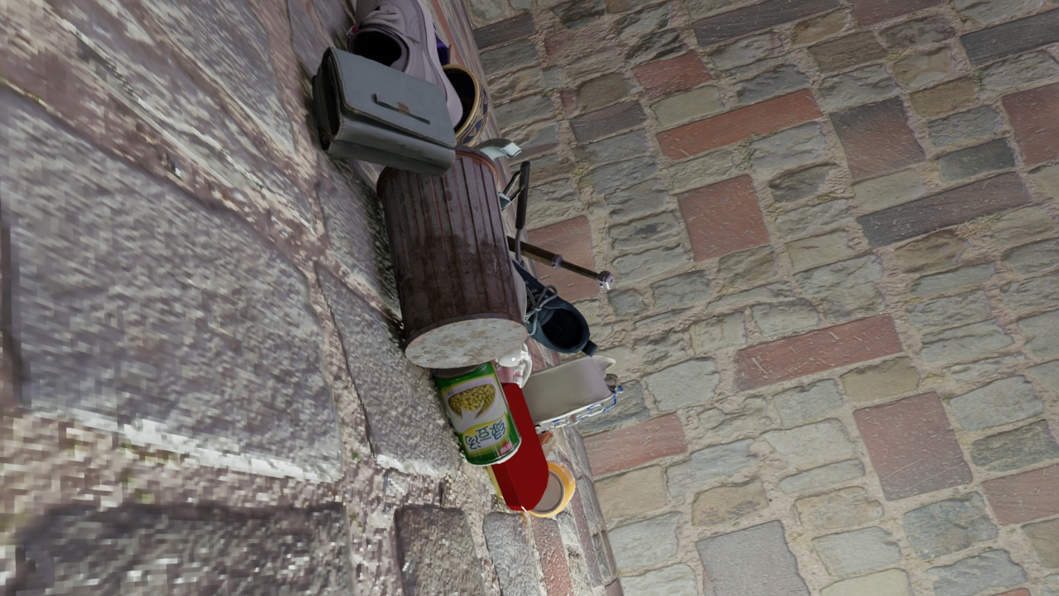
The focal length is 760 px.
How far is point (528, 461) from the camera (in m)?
0.96
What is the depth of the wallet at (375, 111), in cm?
70.5
